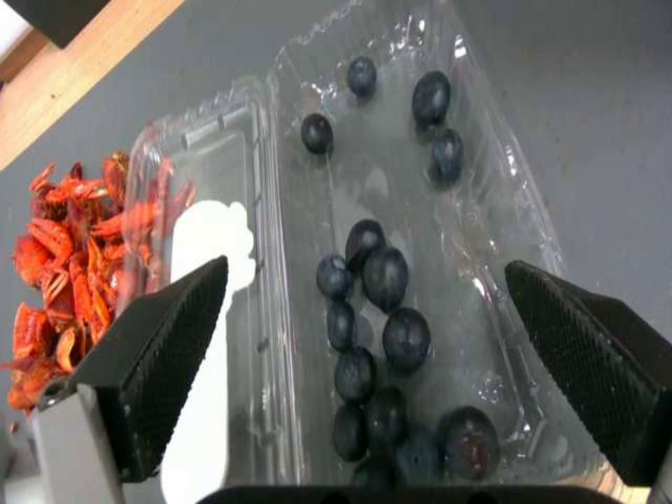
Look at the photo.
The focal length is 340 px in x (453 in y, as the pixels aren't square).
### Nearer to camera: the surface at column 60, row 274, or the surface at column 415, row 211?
surface at column 415, row 211

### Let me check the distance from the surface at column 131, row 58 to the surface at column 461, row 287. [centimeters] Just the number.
40.3

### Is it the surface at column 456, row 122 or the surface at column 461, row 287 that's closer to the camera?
surface at column 461, row 287

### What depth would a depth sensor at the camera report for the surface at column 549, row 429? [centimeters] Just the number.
12.0

